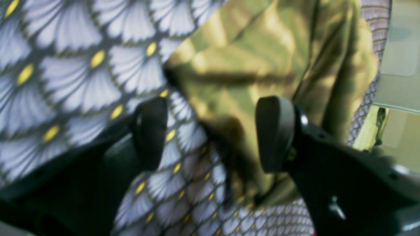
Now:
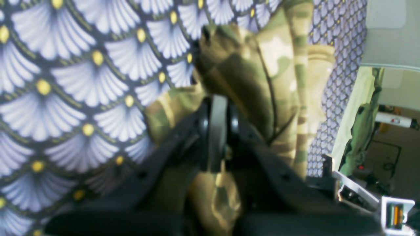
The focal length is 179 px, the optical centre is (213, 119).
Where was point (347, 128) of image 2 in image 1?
hidden
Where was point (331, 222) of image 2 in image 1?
on the gripper
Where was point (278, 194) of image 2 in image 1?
on the gripper
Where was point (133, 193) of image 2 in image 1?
on the gripper
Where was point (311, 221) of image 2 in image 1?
on the gripper
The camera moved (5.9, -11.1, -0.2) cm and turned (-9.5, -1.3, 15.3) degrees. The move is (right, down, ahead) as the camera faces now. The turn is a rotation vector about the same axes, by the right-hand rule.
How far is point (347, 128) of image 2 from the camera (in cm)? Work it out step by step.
Same point in image 1: hidden, so can't triangulate
Estimated depth ≈ 60.5 cm
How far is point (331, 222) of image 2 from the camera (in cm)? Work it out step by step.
Same point in image 1: it moves with the camera, so can't triangulate
Estimated depth ≈ 4.2 cm
